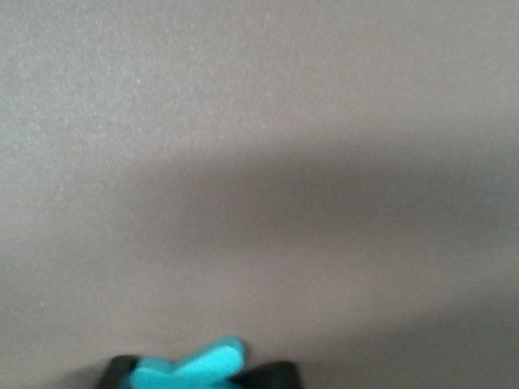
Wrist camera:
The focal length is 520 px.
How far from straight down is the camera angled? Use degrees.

6

